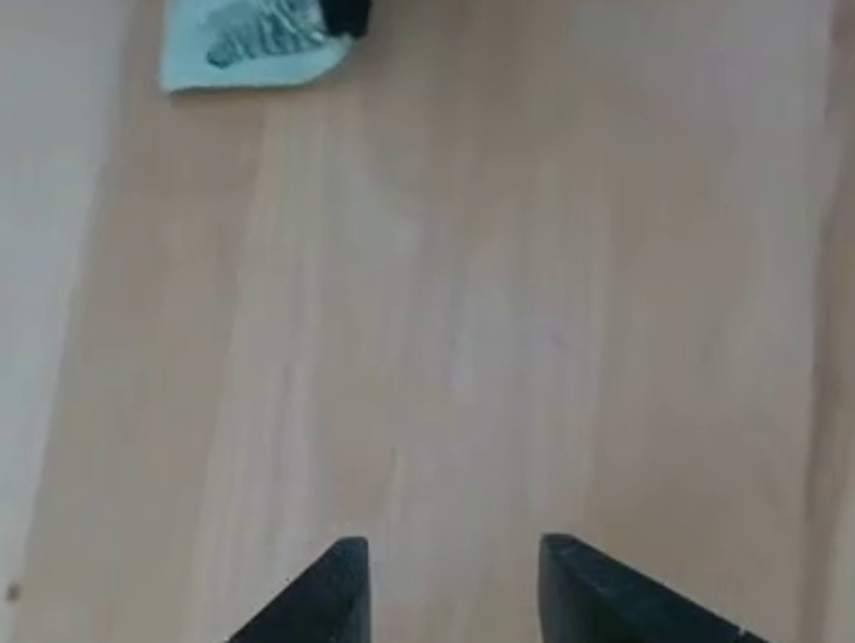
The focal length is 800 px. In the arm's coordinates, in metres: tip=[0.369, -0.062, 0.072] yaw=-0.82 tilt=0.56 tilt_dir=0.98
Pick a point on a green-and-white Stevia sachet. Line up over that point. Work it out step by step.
Green-and-white Stevia sachet: at (250, 40)
Spot straight below the gripper: (469, 568)
Gap right in the picture ≈ -0.054 m
Gap up in the picture ≈ 0.141 m
Picture right, in the arm's axes = (cos(yaw), sin(yaw)) = (cos(-0.82), sin(-0.82)) = (0.682, -0.731)
Picture up, in the arm's axes = (-sin(yaw), cos(yaw)) = (0.731, 0.682)
Move = gap right × picture right + gap up × picture up = -0.054 × (0.682, -0.731) + 0.141 × (0.731, 0.682) = (0.066, 0.136) m
Goal = tip + move = (0.369, -0.062) + (0.066, 0.136) = (0.435, 0.074) m
Distance to move = √(0.066² + 0.136²) = 0.151 m
Lined up already (within 0.02 m)? 0.151 ≥ 0.02, so no
